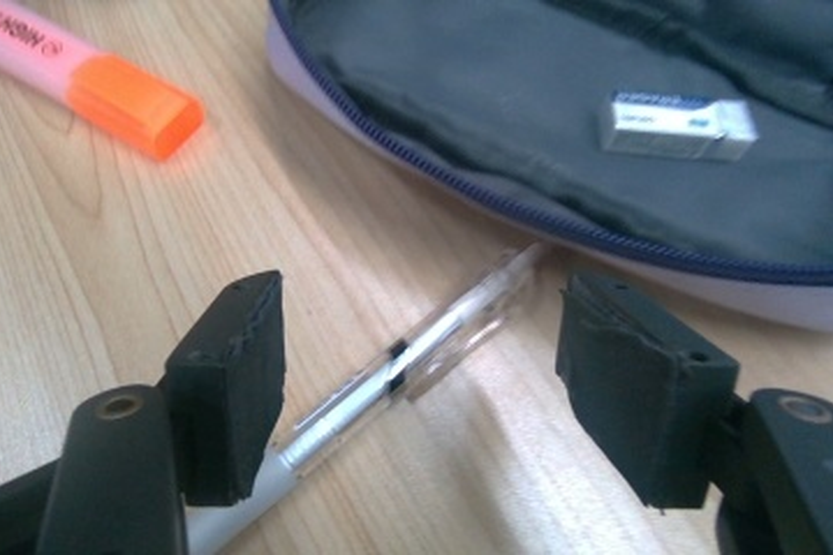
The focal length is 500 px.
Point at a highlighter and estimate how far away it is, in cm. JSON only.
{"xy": [121, 98], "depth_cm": 16.6}
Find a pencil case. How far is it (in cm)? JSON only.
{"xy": [470, 86], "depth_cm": 17.3}
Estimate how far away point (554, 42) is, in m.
0.186
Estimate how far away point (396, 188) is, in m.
0.167
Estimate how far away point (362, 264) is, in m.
0.155
